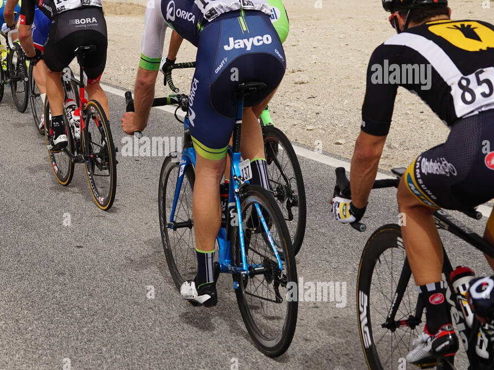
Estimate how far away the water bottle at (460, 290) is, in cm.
282.2
